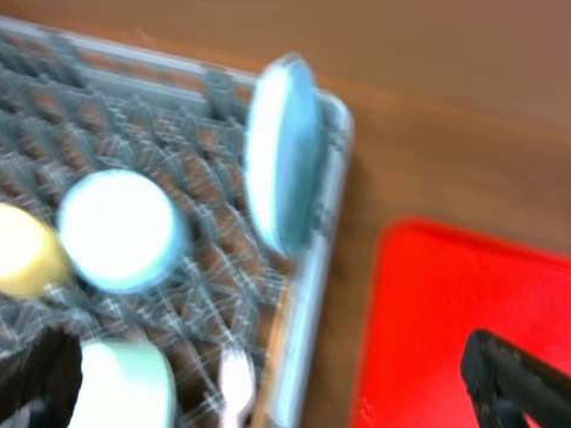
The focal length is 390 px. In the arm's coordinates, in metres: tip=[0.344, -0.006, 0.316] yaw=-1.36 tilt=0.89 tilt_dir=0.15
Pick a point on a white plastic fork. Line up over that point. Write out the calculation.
White plastic fork: at (238, 372)
Spot straight below the gripper: (246, 380)
Error right in the picture ≈ -0.007 m
Error up in the picture ≈ 0.006 m
Picture right, in the arm's axes = (cos(yaw), sin(yaw)) = (cos(-1.36), sin(-1.36)) = (0.209, -0.978)
Picture up, in the arm's axes = (-sin(yaw), cos(yaw)) = (0.978, 0.209)
Move = error right · picture right + error up · picture up = -0.007 · (0.209, -0.978) + 0.006 · (0.978, 0.209) = (0.004, 0.008) m
Goal = tip + move = (0.344, -0.006) + (0.004, 0.008) = (0.348, 0.002) m
Length of the move = √(0.004² + 0.008²) = 0.009 m
Already lined up (within 0.02 m)? 0.009 < 0.02, so yes
